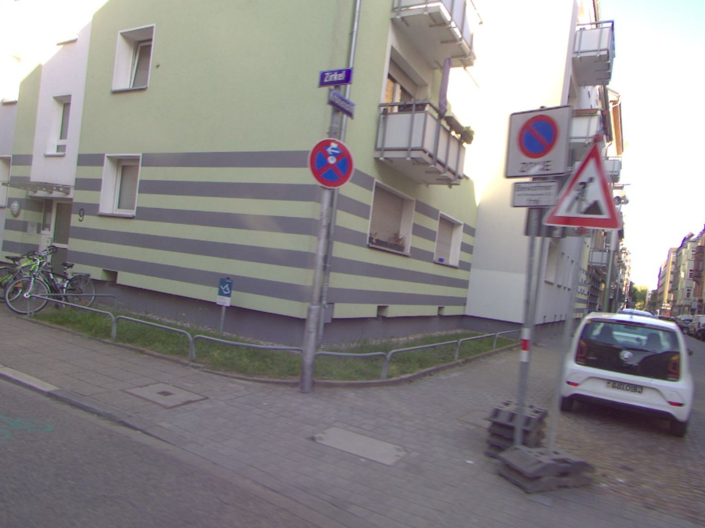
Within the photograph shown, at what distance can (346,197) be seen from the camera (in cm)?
924

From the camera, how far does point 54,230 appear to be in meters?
13.2

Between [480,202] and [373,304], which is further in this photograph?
[480,202]

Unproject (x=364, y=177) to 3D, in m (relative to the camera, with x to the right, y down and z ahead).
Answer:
(0.24, -1.64, 9.80)

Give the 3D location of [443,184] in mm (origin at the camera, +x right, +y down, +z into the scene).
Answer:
(2187, -1826, 11687)

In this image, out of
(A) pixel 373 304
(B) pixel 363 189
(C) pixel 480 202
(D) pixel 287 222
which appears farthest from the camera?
(C) pixel 480 202

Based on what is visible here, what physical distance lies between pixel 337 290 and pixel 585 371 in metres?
4.51

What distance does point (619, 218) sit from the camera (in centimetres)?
387

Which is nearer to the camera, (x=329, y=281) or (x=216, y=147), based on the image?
(x=329, y=281)

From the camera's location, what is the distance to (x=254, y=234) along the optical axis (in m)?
9.09

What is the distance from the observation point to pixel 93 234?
11584 mm

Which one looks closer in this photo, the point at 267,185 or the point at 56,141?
the point at 267,185

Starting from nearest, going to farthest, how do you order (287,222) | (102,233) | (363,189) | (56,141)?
1. (287,222)
2. (363,189)
3. (102,233)
4. (56,141)

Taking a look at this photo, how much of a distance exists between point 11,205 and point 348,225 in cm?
989

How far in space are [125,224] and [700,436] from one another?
11238mm

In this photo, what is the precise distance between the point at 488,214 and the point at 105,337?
40.4 ft

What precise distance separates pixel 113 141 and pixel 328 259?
6355mm

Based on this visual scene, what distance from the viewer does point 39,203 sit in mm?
13397

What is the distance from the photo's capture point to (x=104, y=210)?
11.6m

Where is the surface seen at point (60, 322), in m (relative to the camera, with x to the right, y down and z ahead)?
(-5.01, 0.97, 8.55)

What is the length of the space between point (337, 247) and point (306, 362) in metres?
2.26

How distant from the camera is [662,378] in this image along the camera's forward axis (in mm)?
6087

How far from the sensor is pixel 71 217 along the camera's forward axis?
39.4 feet
